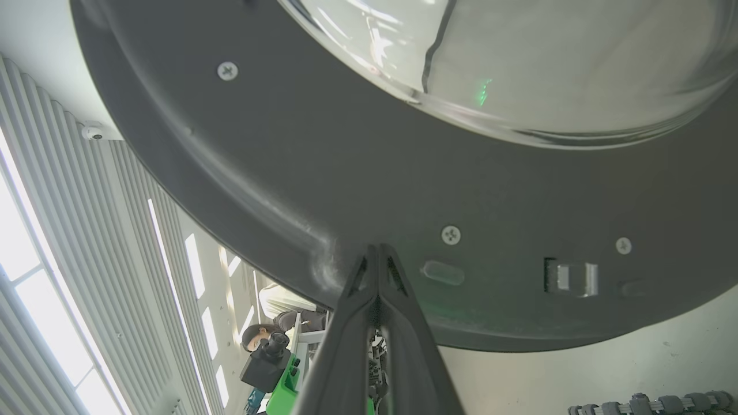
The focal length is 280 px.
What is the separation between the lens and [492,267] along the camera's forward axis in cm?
13.6

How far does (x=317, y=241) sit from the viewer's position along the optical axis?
0.427 ft
